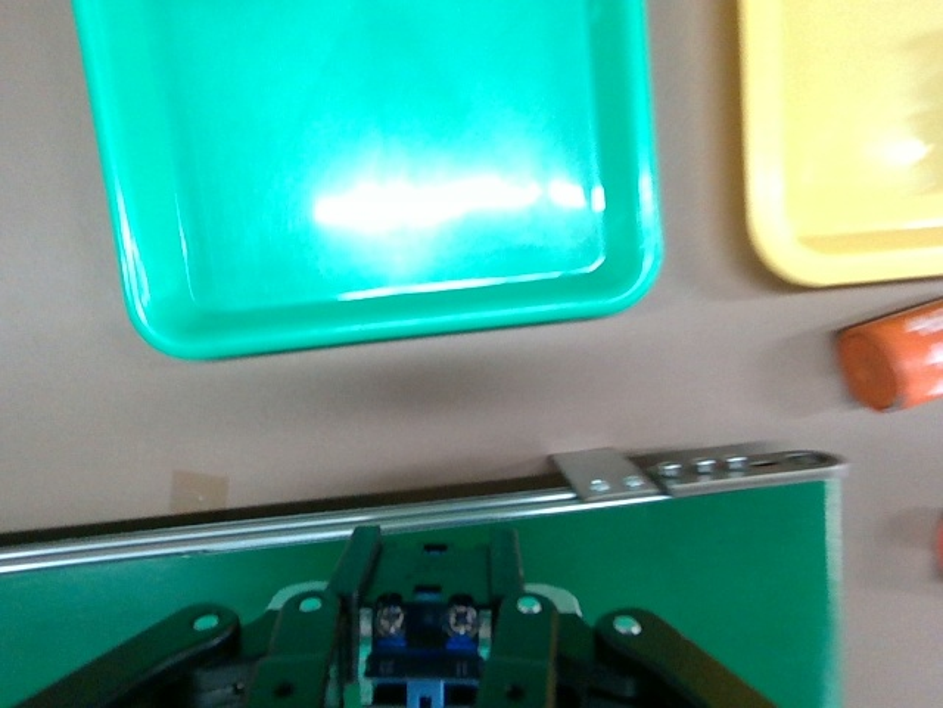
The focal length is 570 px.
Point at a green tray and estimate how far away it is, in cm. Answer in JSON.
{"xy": [335, 170], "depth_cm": 28.3}
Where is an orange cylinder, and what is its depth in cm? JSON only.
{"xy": [889, 354], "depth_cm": 27.0}
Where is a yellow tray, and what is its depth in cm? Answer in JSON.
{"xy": [843, 74], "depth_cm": 28.5}
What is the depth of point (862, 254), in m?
0.274
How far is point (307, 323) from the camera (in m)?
0.274
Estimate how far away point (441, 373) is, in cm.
29.8
